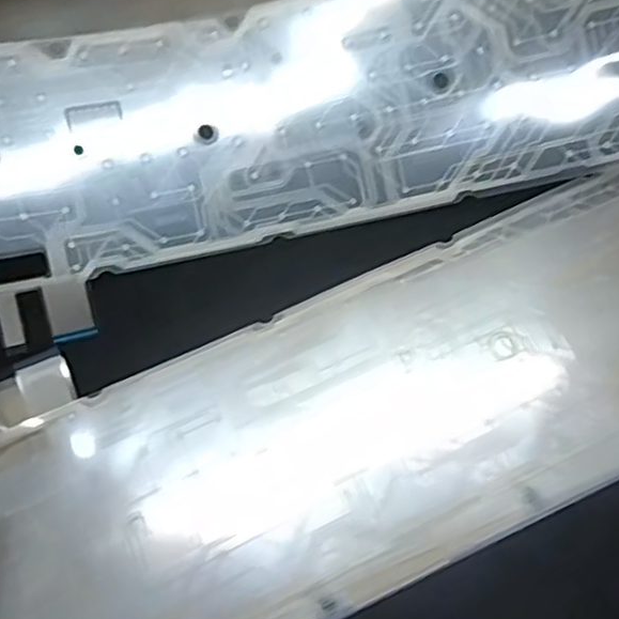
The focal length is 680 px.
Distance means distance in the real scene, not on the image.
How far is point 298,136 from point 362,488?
0.588ft

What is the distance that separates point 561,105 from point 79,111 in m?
0.247

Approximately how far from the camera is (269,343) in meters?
0.339

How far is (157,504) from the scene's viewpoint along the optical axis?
0.320 meters

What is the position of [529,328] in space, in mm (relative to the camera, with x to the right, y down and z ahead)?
(110, 9, 330)

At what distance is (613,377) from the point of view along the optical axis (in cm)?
32.0

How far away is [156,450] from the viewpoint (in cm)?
32.6

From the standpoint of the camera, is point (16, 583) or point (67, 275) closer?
point (16, 583)

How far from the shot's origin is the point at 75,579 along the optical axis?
0.316 meters

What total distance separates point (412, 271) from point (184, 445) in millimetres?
138

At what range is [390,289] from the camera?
0.342 m

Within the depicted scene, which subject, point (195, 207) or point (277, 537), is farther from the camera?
point (195, 207)

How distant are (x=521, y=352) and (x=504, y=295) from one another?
3.0 centimetres

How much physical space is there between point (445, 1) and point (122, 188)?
191 millimetres

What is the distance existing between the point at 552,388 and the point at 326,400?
0.355 feet

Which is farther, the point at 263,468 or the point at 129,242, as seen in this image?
the point at 129,242

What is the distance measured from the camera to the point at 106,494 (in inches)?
12.69

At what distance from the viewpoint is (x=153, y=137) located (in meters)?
0.357

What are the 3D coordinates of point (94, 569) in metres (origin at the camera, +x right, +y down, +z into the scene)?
(-0.092, 0.113, 0.316)

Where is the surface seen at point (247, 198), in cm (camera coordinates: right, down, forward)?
(-3.1, -5.9, 36.0)

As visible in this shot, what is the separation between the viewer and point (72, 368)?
34.6 centimetres
